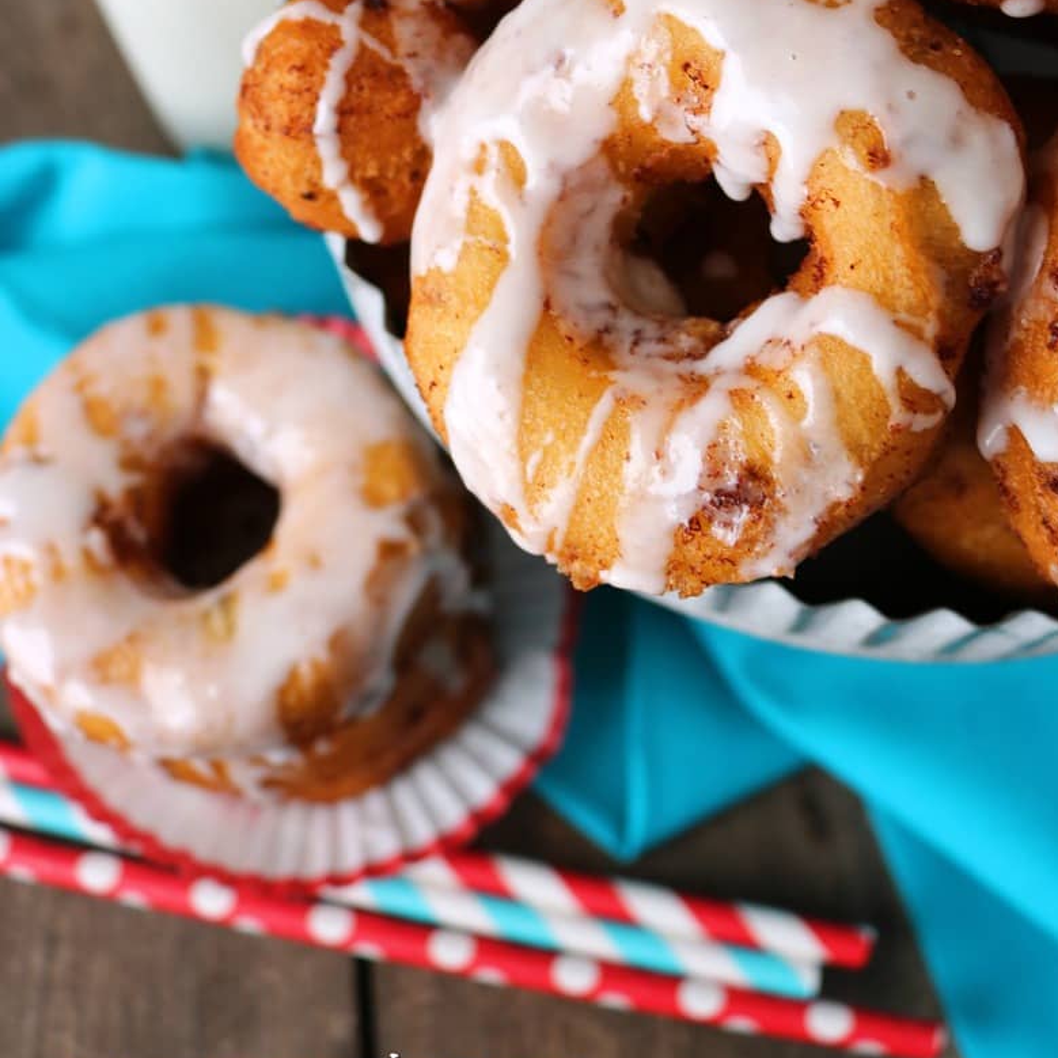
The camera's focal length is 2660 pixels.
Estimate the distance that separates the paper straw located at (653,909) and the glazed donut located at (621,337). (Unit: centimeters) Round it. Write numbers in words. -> Twelve centimetres
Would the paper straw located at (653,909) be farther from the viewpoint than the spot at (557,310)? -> Yep
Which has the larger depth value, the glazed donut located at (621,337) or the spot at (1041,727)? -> The spot at (1041,727)
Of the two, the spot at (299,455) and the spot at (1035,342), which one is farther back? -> The spot at (299,455)
